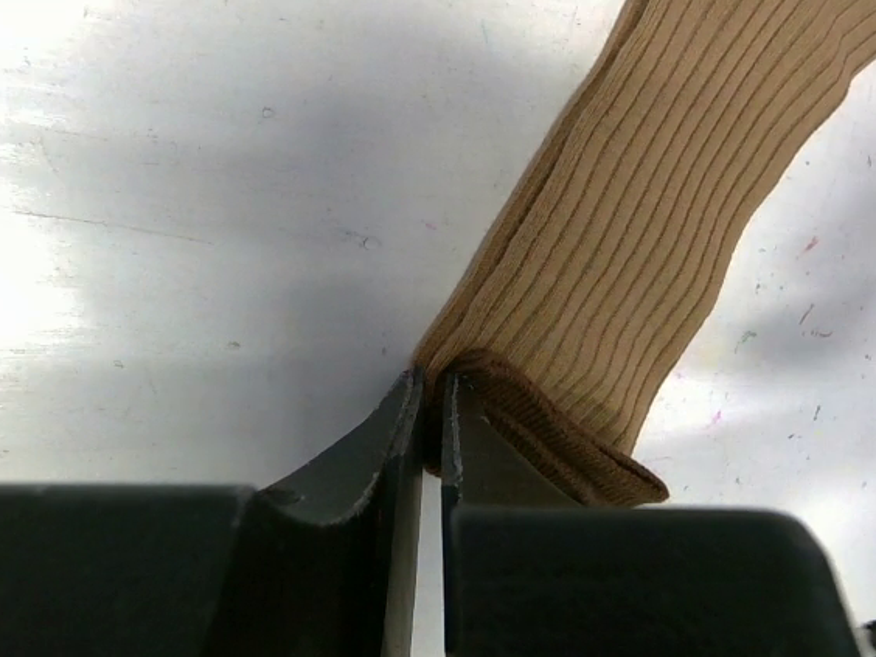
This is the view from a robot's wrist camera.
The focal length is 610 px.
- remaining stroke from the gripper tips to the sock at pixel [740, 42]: 8 cm
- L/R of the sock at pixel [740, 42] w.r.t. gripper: right
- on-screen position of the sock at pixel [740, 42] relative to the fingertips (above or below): above
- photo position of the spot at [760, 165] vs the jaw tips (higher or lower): higher
